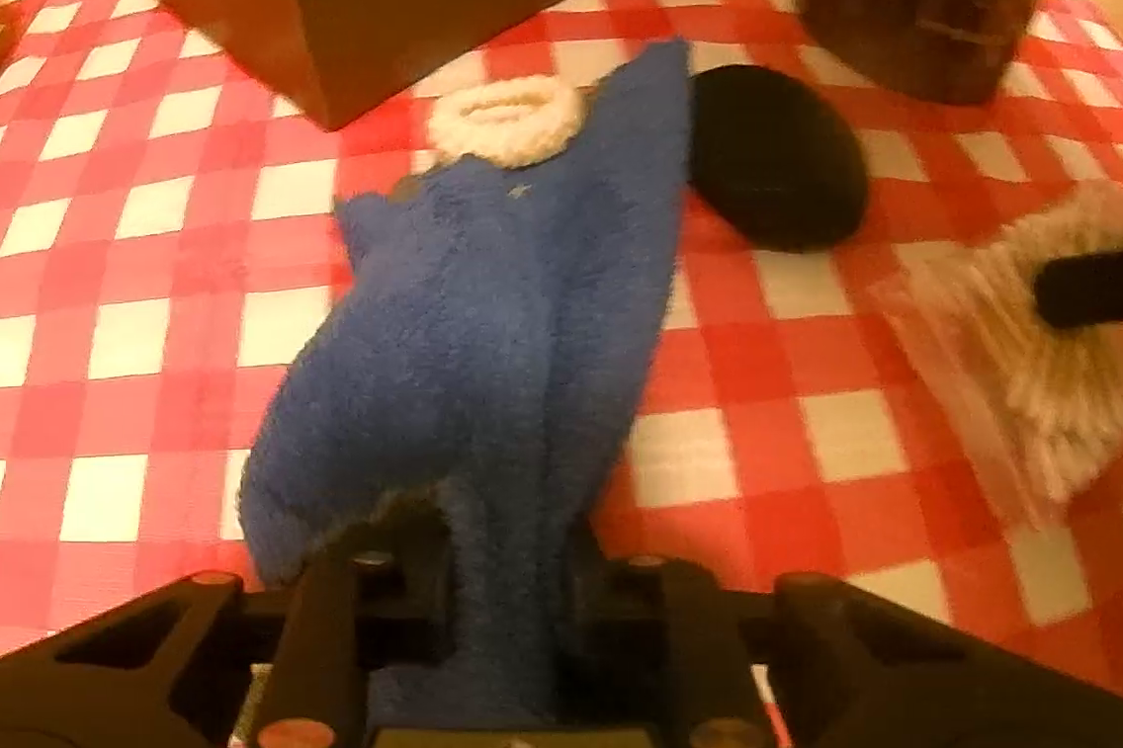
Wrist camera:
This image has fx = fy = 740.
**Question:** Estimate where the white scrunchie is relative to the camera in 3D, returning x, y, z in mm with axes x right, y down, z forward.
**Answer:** (-3, -75, 236)

